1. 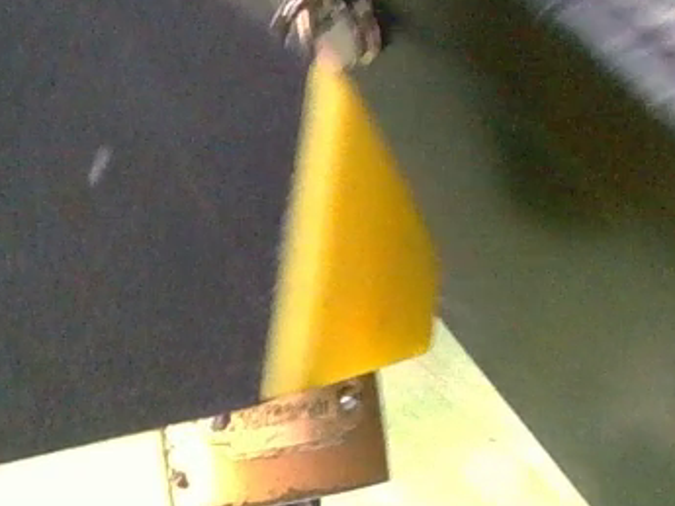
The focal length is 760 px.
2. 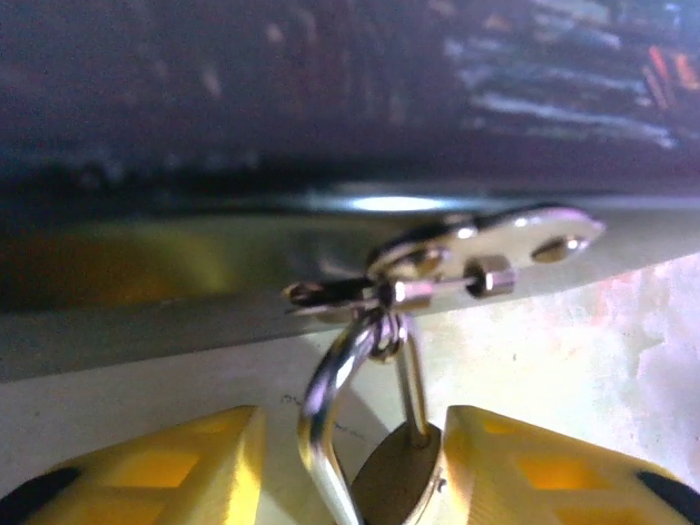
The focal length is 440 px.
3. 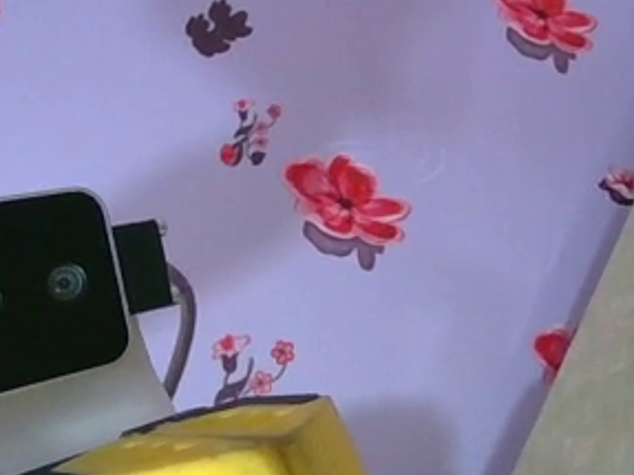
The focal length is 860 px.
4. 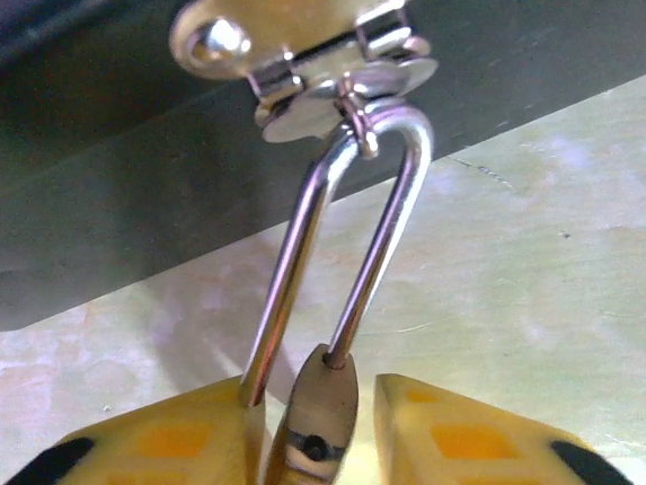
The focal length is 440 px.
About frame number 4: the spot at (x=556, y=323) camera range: 10 centimetres
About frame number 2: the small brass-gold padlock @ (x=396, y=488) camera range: 8 centimetres
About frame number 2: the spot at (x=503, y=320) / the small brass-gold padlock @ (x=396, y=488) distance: 7 centimetres
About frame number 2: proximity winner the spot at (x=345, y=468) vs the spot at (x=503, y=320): the spot at (x=345, y=468)
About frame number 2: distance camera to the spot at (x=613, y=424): 15 centimetres
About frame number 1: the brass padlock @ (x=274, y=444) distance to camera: 9 centimetres
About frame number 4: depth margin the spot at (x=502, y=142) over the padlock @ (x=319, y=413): 2 centimetres
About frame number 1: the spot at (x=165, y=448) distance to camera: 9 centimetres
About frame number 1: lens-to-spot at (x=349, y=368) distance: 8 centimetres
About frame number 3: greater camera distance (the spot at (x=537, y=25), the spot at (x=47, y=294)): the spot at (x=537, y=25)
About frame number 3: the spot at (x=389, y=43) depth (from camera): 81 centimetres
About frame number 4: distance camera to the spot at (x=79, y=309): 12 centimetres
